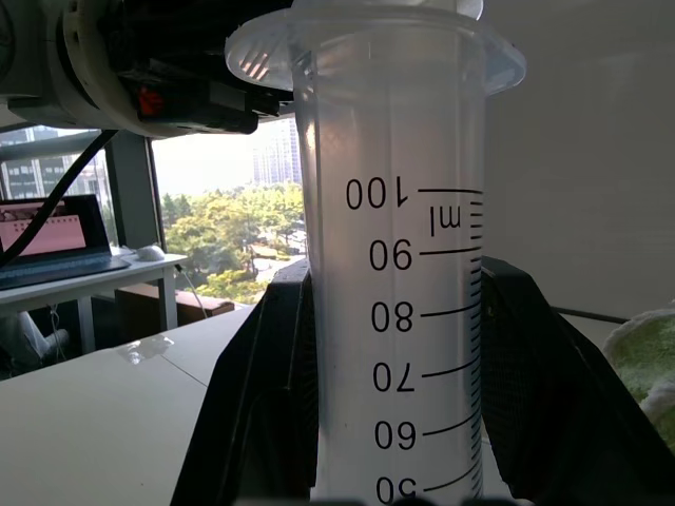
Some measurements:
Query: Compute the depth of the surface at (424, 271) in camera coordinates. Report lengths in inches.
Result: Around 2.8 in
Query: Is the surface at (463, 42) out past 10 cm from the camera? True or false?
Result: False
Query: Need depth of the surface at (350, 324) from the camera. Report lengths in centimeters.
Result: Around 7.4 cm
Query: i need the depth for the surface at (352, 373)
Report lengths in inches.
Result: Around 3.0 in
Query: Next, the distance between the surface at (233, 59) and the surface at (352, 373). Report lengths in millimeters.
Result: Around 62 mm
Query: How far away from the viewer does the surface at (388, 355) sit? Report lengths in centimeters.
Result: Around 7.3 cm
